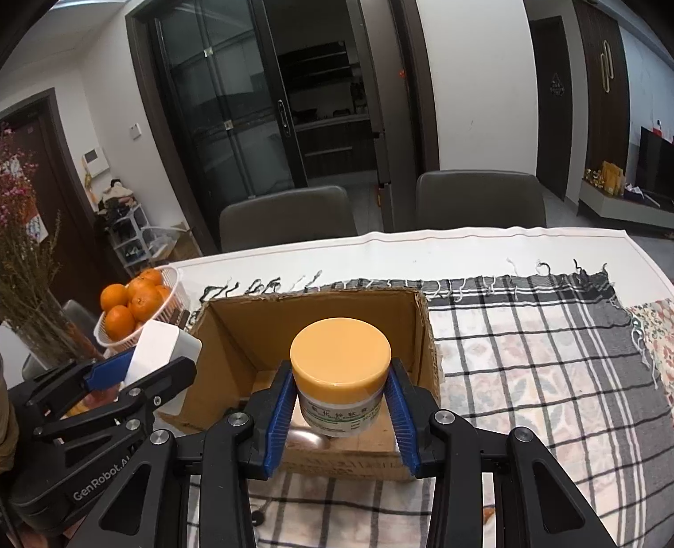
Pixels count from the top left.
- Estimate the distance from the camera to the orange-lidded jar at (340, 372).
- 93 mm.
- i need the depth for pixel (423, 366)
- 231 mm.
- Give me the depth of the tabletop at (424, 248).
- 546 mm.
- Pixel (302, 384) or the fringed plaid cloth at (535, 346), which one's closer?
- Pixel (302, 384).
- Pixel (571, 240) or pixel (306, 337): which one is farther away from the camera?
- Pixel (571, 240).
